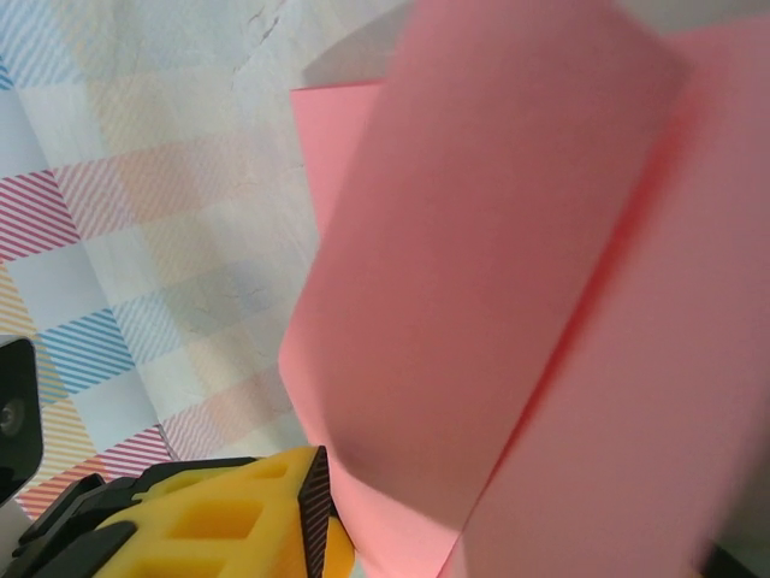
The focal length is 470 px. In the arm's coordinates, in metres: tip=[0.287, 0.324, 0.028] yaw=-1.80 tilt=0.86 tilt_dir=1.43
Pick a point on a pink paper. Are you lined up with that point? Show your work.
Pink paper: at (517, 119)
Spot straight below the gripper: (399, 459)
Error right in the image ≈ 0.010 m
Error up in the image ≈ 0.065 m
Image right, in the arm's axes = (cos(yaw), sin(yaw)) = (cos(-1.80), sin(-1.80)) = (-0.227, -0.974)
Image up, in the arm's axes = (-sin(yaw), cos(yaw)) = (0.974, -0.227)
Move = error right × image right + error up × image up = 0.010 × (-0.227, -0.974) + 0.065 × (0.974, -0.227) = (0.061, -0.024) m
New position = tip + move = (0.287, 0.324) + (0.061, -0.024) = (0.348, 0.300) m
Length of the move = √(0.061² + (-0.024)²) = 0.066 m
Lined up (within 0.02 m)? 0.066 ≥ 0.02, so no
